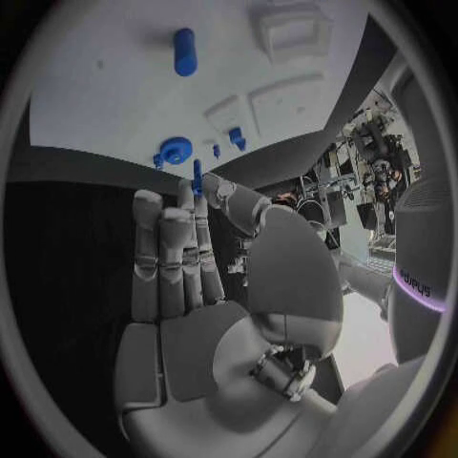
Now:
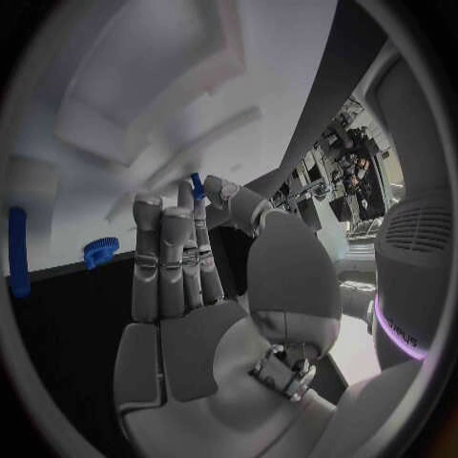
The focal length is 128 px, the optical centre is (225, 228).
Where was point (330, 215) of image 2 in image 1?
[356, 217]
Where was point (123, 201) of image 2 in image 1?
[226, 103]
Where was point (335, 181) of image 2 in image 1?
[366, 184]
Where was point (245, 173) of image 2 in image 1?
[300, 123]
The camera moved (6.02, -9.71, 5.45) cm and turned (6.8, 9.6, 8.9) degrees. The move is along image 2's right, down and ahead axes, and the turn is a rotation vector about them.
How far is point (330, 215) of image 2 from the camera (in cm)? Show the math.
In image 1: (356, 217)
Lens distortion: too large to triangulate
Depth ≈ 244.3 cm
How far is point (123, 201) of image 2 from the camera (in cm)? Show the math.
In image 1: (226, 103)
Lens distortion: too large to triangulate
Depth ≈ 10.5 cm
